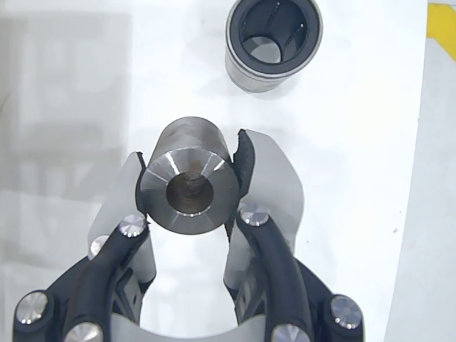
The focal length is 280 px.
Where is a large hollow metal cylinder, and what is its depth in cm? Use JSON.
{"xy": [189, 190], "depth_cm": 9.9}
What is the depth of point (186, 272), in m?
0.241
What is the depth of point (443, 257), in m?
0.746
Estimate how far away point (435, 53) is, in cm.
71.0
